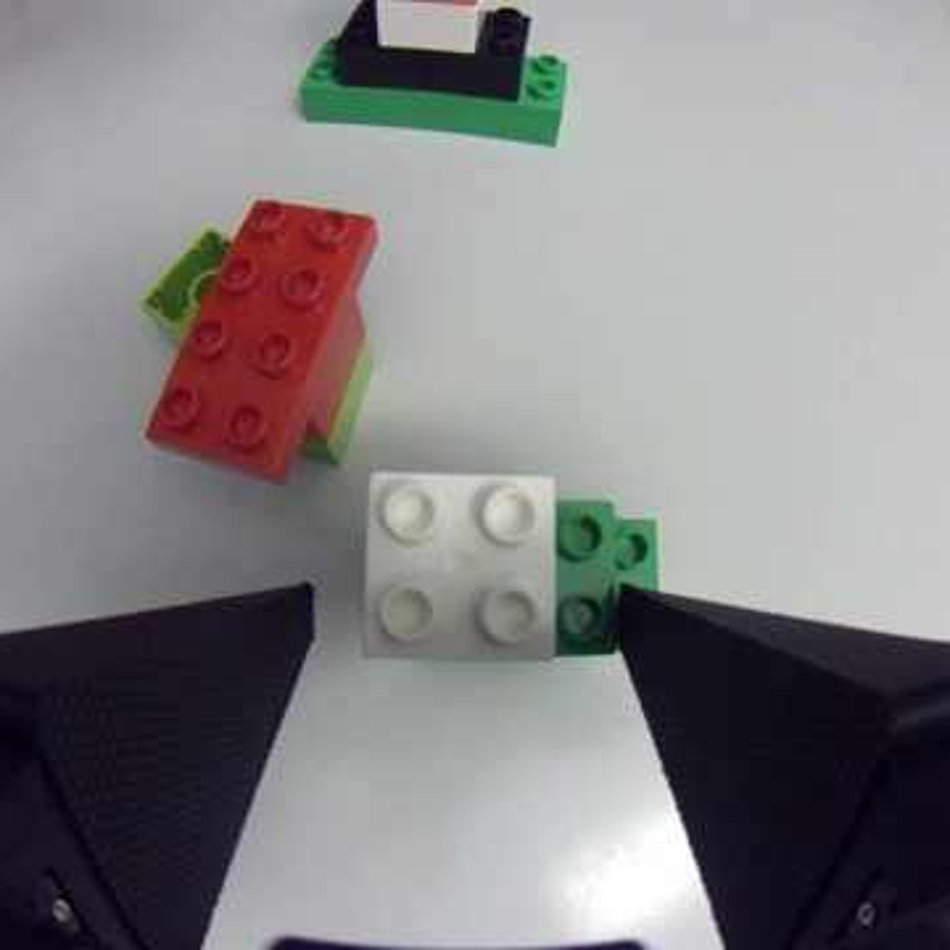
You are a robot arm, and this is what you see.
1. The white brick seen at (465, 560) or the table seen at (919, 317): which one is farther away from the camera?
the table
